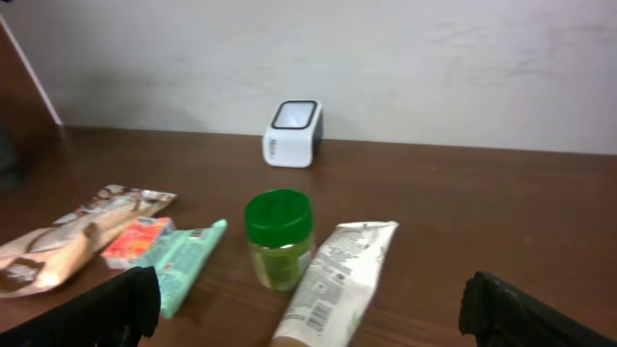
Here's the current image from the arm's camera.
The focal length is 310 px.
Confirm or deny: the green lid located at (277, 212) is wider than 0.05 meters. yes
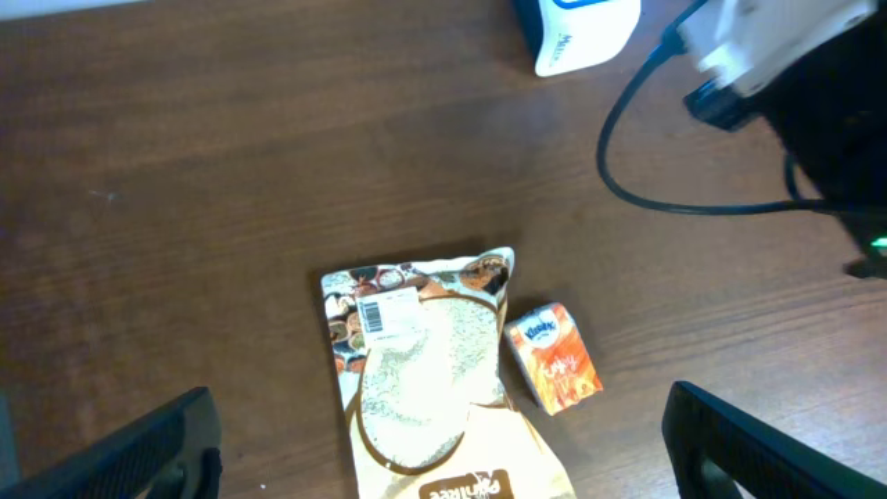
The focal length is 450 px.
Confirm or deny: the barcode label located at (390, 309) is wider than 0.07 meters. no
